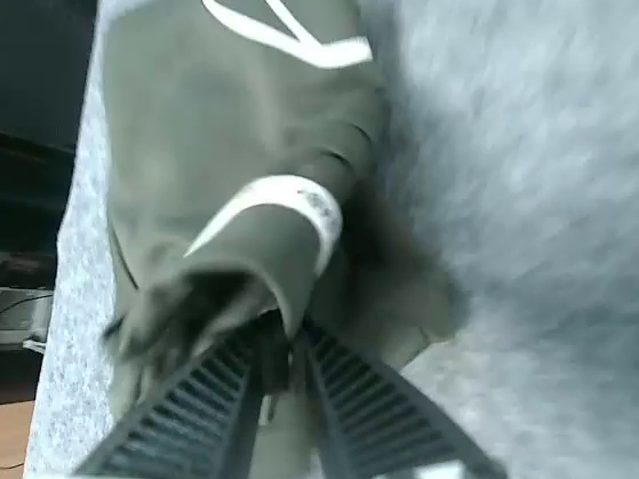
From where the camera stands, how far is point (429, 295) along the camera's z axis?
0.152 meters

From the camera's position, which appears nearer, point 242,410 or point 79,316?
point 242,410

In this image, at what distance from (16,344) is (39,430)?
5.088 ft

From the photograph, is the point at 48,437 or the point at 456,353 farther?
the point at 48,437

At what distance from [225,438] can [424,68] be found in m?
0.130

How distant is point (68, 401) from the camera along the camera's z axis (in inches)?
10.33

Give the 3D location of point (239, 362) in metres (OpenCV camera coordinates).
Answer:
(-0.017, 0.026, 0.108)

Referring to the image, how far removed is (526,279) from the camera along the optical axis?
14.5 cm

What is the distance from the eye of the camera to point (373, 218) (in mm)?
154

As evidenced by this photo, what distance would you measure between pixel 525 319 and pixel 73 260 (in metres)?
0.228

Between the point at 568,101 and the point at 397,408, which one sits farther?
the point at 568,101

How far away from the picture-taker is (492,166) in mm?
153

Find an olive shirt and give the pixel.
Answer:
(228,134)

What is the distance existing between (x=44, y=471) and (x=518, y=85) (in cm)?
28.4

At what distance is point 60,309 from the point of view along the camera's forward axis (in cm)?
27.7

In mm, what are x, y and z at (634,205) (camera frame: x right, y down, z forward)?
(80, -9, 132)

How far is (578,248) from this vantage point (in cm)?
13.8

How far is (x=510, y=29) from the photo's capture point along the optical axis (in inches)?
6.01
